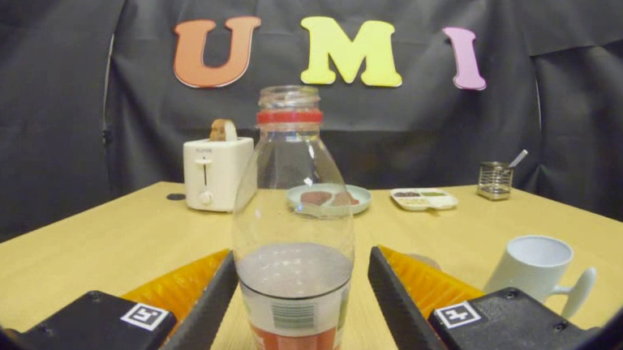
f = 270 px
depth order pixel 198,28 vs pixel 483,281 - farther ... pixel 198,28
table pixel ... 98,246
